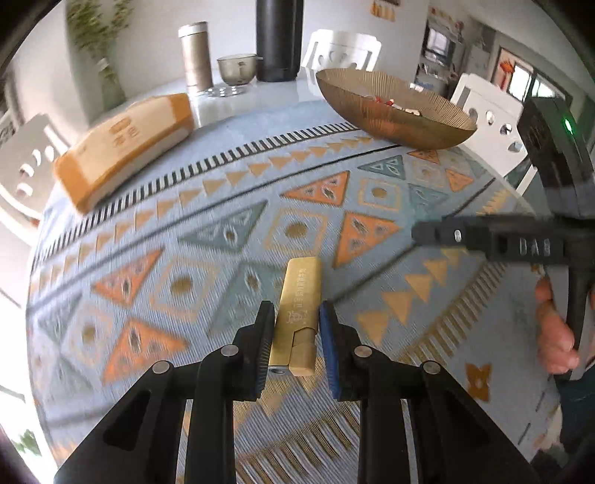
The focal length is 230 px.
Operator: For this photo, is the spot at (315, 245) or the spot at (277, 439) closer to the camera?
Robot: spot at (277, 439)
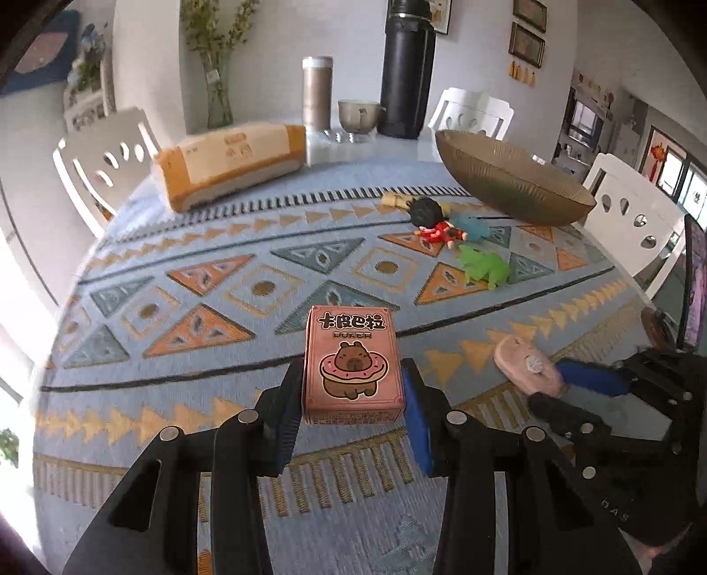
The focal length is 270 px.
Operator: For this photo, is the spot at (539, 341) or the spot at (401, 227) closer to the camera?
Robot: spot at (539, 341)
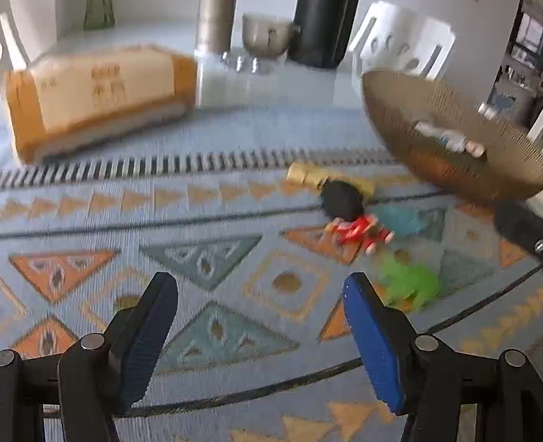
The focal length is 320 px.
Operator: For this photo, is the spot at (322, 340) or the spot at (337, 64) closer to the camera?
Robot: spot at (322, 340)
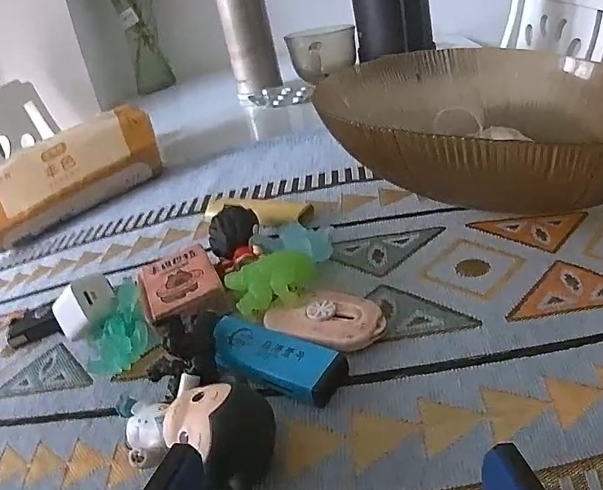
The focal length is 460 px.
Operator: For this photo, is the spot at (476, 293) or the spot at (109, 245) closer to the camera?
Robot: spot at (476, 293)
